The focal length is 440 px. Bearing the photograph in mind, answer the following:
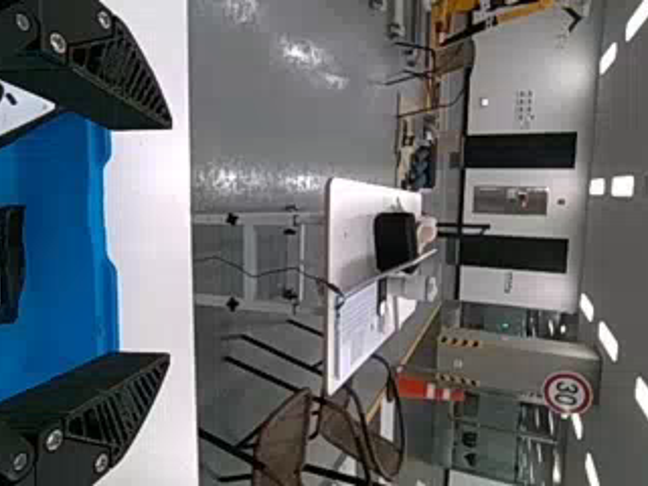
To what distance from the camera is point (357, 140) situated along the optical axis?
3478 millimetres

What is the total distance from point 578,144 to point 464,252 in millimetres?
3047

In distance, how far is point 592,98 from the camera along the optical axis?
8240 mm

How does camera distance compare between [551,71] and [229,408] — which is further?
[551,71]

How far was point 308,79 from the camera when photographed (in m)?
2.639

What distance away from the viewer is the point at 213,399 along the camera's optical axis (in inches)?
75.14

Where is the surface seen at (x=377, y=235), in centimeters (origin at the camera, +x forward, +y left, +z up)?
(151.3, -18.5, 2.4)

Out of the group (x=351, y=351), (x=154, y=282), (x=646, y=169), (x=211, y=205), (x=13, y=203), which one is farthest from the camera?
(x=646, y=169)

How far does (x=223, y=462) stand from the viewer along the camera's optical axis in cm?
210.1

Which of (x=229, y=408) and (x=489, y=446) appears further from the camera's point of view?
(x=489, y=446)

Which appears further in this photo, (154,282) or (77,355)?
(154,282)

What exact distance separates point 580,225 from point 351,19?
7.434 m

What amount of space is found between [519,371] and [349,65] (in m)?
6.299

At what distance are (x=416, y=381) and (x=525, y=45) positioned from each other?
23.816ft

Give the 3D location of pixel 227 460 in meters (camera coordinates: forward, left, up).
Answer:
(2.122, 0.467, -1.059)

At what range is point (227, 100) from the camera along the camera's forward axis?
6.340 feet

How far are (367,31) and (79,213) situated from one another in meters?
3.616

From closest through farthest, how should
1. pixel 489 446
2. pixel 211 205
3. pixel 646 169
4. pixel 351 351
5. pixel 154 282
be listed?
pixel 154 282 → pixel 351 351 → pixel 211 205 → pixel 646 169 → pixel 489 446

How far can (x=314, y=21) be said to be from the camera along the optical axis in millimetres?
2643

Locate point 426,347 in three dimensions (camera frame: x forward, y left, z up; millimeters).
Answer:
(7383, -1724, -1762)

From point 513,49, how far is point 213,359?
9113 mm

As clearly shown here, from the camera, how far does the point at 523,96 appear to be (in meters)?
8.716

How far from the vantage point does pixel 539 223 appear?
29.293 ft
